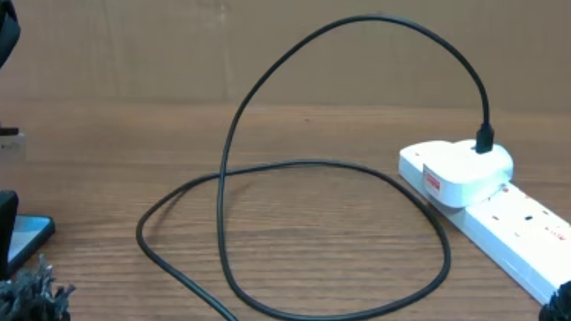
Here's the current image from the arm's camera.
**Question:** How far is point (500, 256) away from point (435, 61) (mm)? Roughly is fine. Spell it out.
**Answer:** two hundred ninety-nine millimetres

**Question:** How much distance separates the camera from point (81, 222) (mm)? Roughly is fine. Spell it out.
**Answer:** four hundred thirty-nine millimetres

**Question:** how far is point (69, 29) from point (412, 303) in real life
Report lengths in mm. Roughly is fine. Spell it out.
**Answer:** five hundred forty-two millimetres

